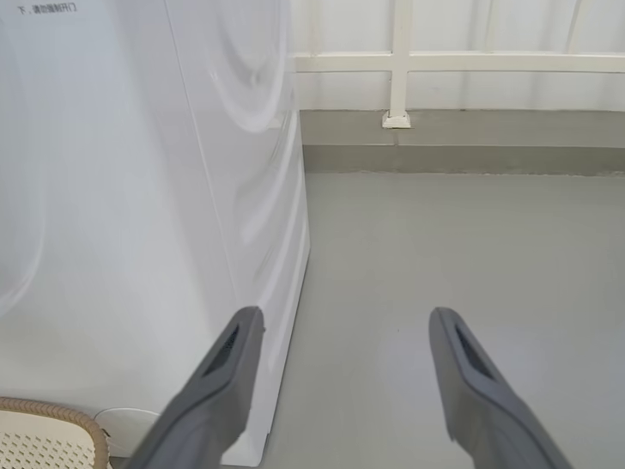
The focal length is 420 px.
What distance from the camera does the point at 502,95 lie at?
1196 mm

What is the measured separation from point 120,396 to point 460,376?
391 mm

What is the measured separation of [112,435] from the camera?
0.430 meters

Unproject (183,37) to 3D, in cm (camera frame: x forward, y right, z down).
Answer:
(27.3, -7.8, -11.9)

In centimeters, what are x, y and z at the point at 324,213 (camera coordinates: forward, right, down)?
(95.5, 2.6, -4.6)

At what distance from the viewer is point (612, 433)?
1.551 feet

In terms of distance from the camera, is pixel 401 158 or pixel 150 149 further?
pixel 401 158

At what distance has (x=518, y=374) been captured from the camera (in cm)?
55.7

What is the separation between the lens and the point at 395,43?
1.070m

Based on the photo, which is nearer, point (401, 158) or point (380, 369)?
point (380, 369)

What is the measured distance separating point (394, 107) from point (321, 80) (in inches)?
8.75

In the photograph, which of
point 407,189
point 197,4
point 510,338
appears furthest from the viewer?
point 407,189

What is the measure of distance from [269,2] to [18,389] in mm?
477

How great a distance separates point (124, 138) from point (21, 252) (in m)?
0.151

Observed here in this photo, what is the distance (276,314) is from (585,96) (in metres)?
1.130

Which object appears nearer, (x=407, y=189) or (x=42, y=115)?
(x=42, y=115)

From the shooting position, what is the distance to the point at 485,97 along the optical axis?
120.7 cm

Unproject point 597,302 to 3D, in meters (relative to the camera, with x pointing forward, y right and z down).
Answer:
(0.662, 0.468, 0.111)

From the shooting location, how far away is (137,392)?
38.0 cm

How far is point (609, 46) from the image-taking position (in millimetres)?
1054

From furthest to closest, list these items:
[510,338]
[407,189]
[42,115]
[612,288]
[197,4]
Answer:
1. [407,189]
2. [612,288]
3. [510,338]
4. [197,4]
5. [42,115]

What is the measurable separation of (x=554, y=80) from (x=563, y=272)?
26.71 inches

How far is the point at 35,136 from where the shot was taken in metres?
0.254
